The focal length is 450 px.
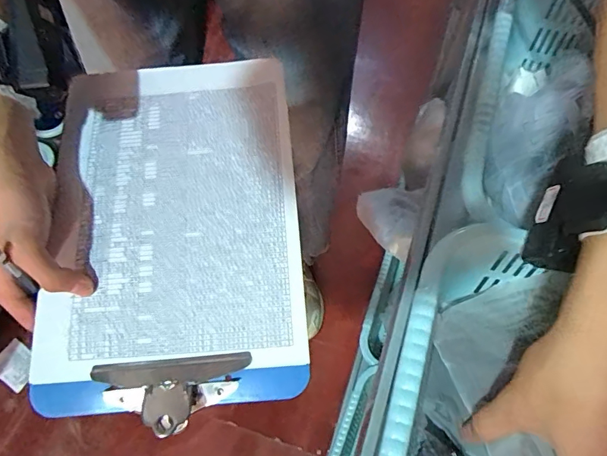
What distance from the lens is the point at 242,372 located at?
336 mm

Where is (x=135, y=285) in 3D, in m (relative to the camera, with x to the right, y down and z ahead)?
(-0.136, 0.047, 0.356)

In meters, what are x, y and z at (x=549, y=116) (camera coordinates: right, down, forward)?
(0.210, -0.093, 0.397)

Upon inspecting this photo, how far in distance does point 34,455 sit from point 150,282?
751 mm

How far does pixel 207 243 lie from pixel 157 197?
63 mm

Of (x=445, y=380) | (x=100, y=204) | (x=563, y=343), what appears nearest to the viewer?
(x=563, y=343)

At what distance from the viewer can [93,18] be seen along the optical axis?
1.849 ft

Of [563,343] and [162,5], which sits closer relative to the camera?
[563,343]

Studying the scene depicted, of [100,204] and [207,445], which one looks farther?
[207,445]

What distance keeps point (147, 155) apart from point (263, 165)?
0.105m

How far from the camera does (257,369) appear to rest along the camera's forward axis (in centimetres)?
34.0

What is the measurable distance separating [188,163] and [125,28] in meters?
0.264

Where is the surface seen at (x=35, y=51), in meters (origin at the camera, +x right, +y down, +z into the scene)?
(-0.193, -0.126, 0.332)

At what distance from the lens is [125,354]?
1.105 ft

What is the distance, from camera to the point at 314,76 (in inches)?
24.45

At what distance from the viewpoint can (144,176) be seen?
397 millimetres

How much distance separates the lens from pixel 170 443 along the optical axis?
914 millimetres

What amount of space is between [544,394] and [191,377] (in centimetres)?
23.3

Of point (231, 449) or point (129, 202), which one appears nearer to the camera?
point (129, 202)

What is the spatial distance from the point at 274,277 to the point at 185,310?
0.075 m

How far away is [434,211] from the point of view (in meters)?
0.466

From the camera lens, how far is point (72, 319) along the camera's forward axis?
344 millimetres

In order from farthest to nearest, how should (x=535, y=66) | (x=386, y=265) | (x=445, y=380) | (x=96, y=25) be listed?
(x=386, y=265) > (x=96, y=25) > (x=535, y=66) > (x=445, y=380)
